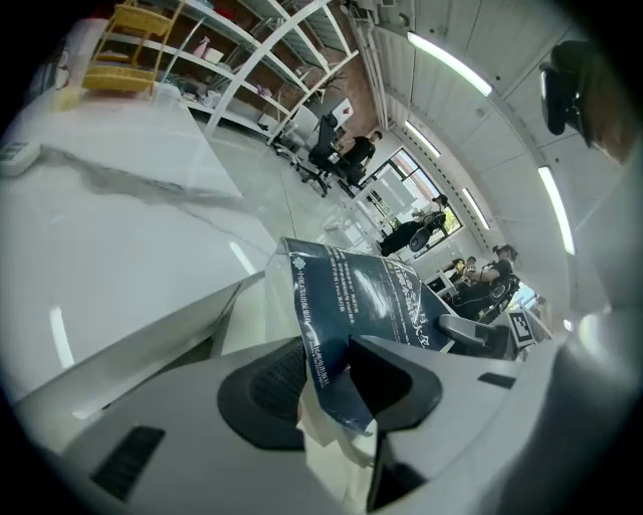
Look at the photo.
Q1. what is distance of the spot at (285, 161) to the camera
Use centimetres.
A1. 158.8 cm

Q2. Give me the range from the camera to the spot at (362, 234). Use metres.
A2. 1.593 m

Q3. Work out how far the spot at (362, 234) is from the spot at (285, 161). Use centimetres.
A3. 124.4 cm

